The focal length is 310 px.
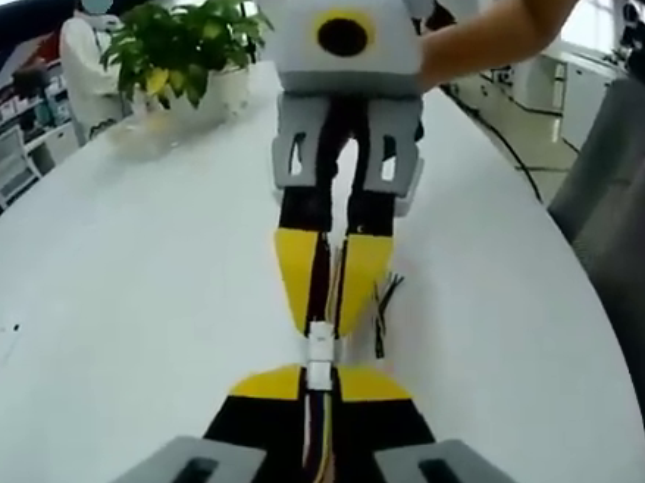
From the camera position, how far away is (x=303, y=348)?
20.7 centimetres

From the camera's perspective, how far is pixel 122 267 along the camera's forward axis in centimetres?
29.3

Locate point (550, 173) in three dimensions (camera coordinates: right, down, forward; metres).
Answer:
(1.667, -0.464, 1.782)

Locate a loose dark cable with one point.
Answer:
[382,306]

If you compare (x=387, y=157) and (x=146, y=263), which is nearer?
(x=387, y=157)

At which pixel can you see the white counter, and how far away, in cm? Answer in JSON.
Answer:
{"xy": [121, 298], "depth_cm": 25.8}

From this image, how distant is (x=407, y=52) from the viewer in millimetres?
127

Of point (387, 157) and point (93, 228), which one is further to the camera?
point (93, 228)

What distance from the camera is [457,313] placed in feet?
0.687

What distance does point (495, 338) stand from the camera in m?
0.186

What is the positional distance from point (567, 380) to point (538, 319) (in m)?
0.057

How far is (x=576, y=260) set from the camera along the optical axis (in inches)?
8.65

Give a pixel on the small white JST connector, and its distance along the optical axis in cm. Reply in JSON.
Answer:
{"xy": [319, 347], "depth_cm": 13.0}

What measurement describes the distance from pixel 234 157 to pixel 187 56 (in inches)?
10.44

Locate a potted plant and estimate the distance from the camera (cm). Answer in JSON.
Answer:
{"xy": [187, 41], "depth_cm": 48.2}

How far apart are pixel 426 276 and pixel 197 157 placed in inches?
17.33

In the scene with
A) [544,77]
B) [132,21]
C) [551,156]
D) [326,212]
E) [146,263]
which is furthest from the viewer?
[544,77]

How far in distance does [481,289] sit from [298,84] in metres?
0.198

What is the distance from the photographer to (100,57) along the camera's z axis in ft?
3.194

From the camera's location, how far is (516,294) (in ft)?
0.689

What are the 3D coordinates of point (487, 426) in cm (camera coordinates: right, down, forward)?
(9.7, 11.2, 14.2)
